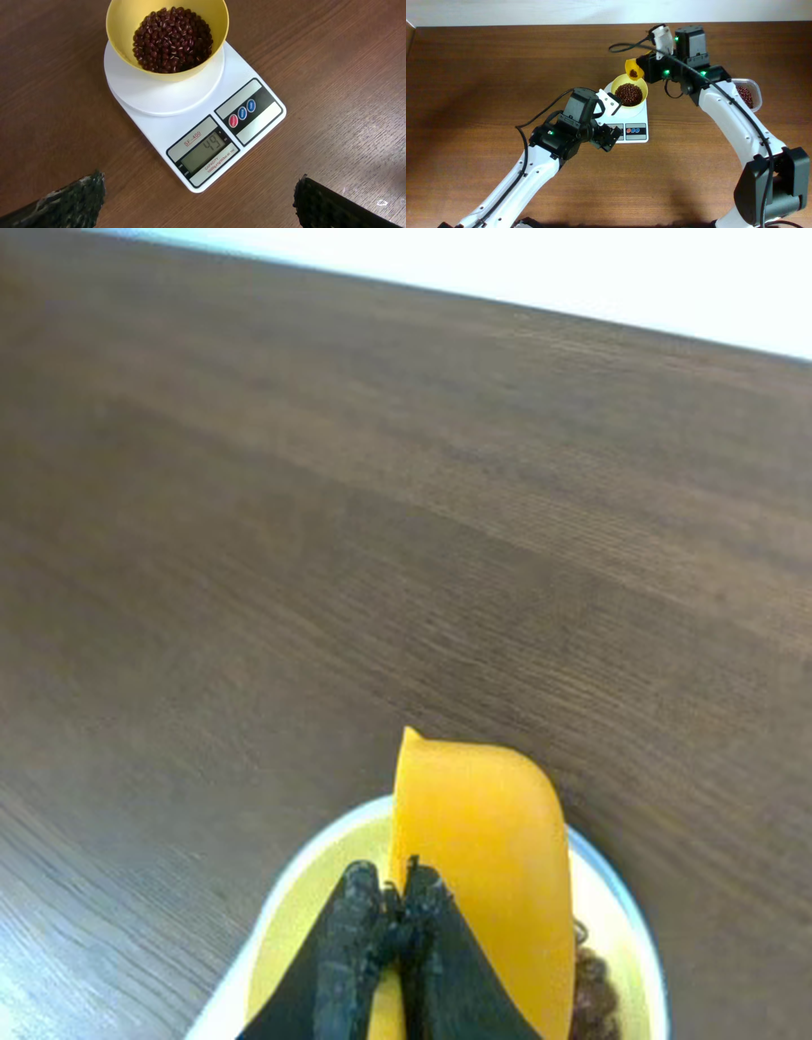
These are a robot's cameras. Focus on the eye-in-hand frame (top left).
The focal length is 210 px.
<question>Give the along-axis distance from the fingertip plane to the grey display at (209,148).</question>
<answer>About 12.6 centimeters.</answer>
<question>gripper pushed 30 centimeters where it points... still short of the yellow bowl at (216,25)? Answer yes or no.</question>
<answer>No.</answer>
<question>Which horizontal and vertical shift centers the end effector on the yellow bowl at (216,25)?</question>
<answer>1.4 centimeters right and 6.1 centimeters up.</answer>
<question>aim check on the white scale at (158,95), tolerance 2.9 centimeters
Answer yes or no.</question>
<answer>No.</answer>
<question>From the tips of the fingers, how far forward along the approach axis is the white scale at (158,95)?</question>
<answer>About 14.8 centimeters.</answer>
